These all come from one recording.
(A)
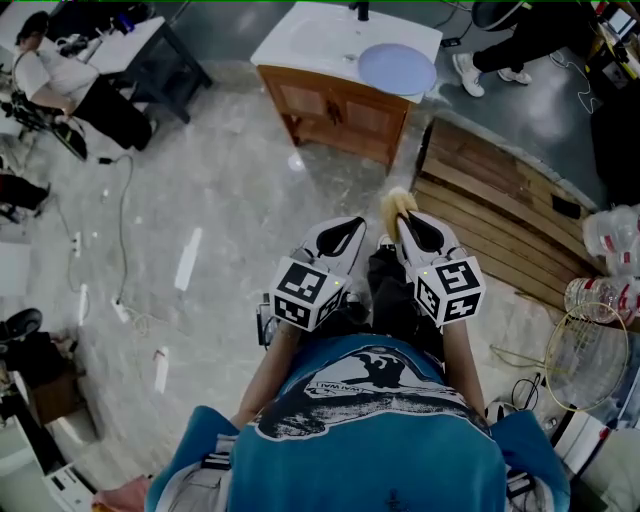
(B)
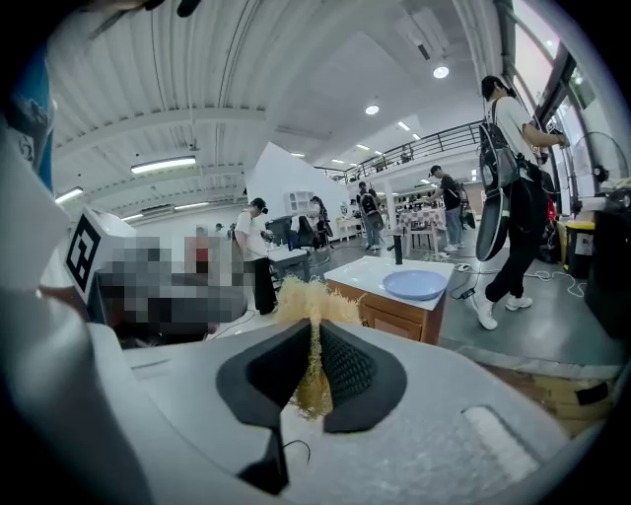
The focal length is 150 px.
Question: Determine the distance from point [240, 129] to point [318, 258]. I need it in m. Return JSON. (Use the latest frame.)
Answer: {"estimate_m": 2.93}

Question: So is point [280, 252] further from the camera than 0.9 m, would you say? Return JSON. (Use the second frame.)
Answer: {"estimate": true}

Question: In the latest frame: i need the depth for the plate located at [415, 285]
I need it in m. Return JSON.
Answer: {"estimate_m": 0.51}

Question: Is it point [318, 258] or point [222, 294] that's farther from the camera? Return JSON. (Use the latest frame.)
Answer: {"estimate": "point [318, 258]"}

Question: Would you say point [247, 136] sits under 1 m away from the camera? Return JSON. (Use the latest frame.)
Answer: {"estimate": false}

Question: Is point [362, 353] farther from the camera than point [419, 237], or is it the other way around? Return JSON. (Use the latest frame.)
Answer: {"estimate": "point [419, 237]"}

